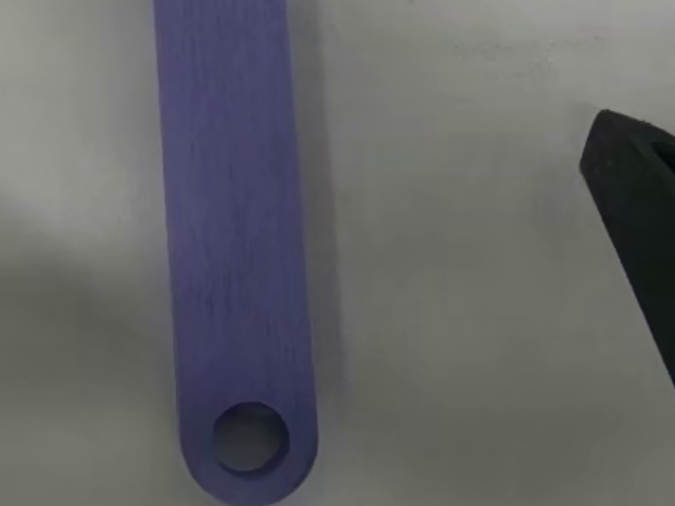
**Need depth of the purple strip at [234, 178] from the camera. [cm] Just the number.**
12.3

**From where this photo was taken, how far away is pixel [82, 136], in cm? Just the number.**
12.7

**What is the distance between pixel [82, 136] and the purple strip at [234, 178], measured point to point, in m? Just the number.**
0.023

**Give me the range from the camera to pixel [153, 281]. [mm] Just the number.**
128

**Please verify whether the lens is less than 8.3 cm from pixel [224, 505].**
Nope.

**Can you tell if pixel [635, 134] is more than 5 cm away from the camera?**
Yep.

